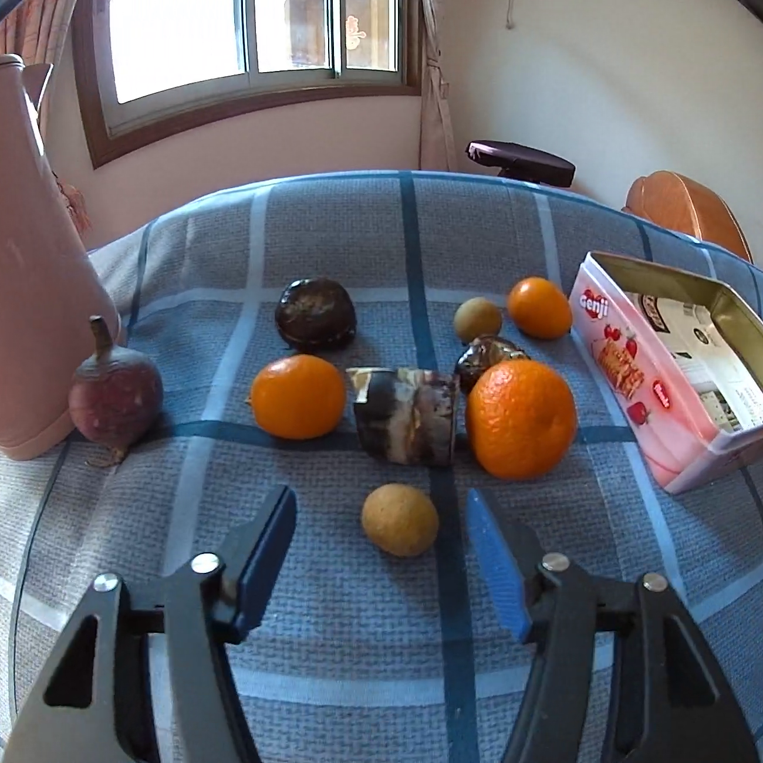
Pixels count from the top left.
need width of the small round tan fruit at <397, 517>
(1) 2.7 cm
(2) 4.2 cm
1
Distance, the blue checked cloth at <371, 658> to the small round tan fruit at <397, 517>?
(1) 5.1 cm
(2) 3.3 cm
1
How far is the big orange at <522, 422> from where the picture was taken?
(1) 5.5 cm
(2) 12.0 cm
2
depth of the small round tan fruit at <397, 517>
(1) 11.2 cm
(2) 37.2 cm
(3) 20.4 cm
1
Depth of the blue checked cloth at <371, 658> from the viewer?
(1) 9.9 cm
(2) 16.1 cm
1
